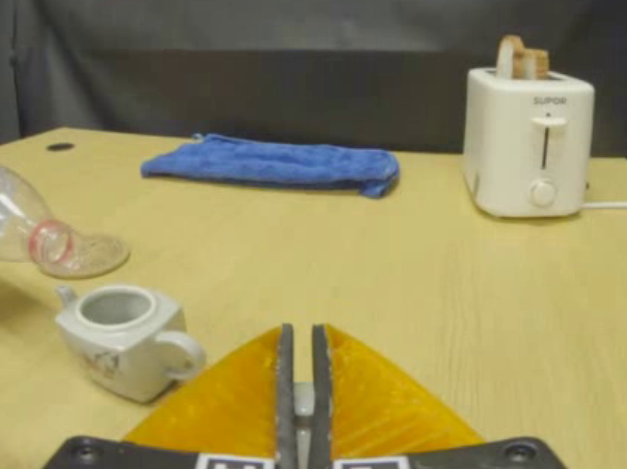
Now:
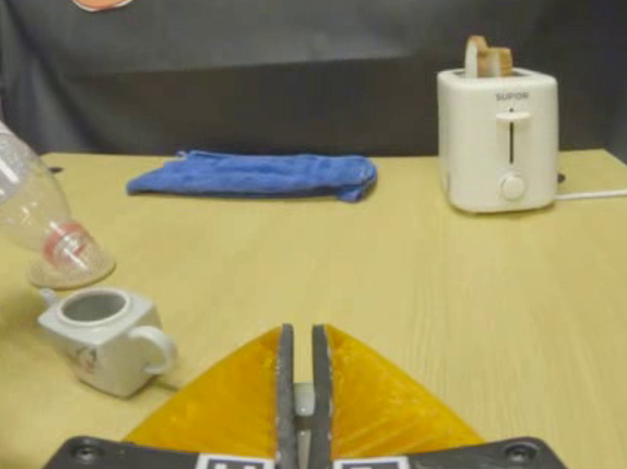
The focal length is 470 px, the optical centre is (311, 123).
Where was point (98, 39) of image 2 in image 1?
[118, 14]
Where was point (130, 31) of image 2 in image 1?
[151, 8]
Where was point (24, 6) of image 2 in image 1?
out of view
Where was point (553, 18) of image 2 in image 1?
[588, 23]
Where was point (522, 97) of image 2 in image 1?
[559, 102]
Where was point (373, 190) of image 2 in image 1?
[396, 186]
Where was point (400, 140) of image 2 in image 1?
[424, 135]
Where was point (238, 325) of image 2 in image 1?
[260, 325]
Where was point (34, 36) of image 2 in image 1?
[51, 8]
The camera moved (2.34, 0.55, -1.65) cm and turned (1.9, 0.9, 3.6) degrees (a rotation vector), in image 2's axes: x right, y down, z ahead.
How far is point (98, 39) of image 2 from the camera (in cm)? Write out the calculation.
Match in image 1: (118, 14)
Lens distortion: too large to triangulate
Depth by eye ≈ 93.6 cm
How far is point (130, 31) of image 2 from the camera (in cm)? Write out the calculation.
Match in image 1: (151, 8)
Lens distortion: too large to triangulate
Depth by eye ≈ 90.4 cm
